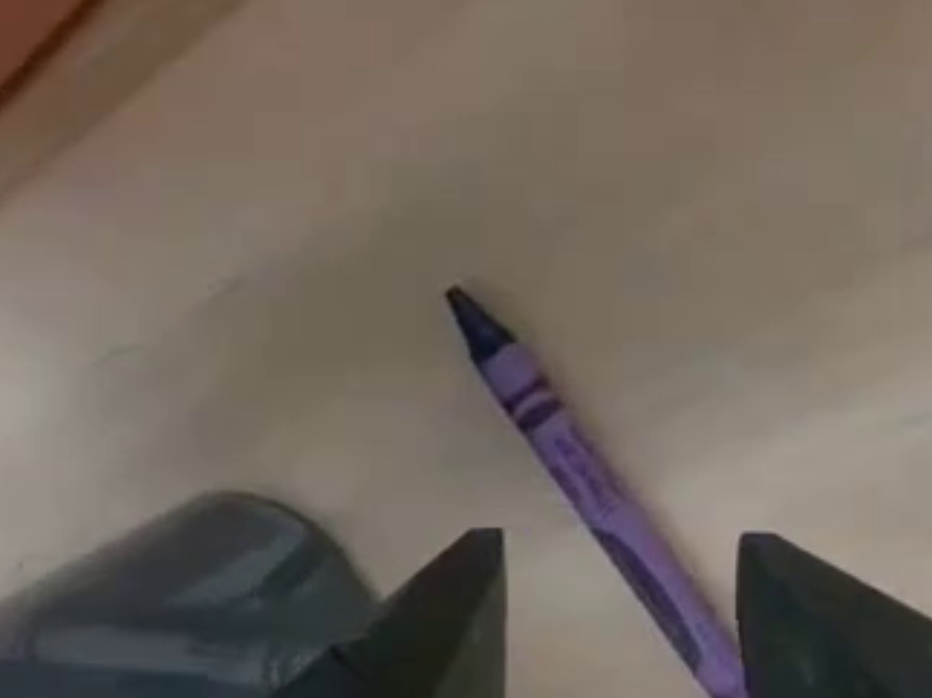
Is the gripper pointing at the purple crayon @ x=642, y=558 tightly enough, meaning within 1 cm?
No
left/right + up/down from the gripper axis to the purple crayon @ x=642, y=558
Right: 0.7 cm / down: 2.1 cm
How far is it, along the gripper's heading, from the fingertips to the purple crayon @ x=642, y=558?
Around 4.2 cm
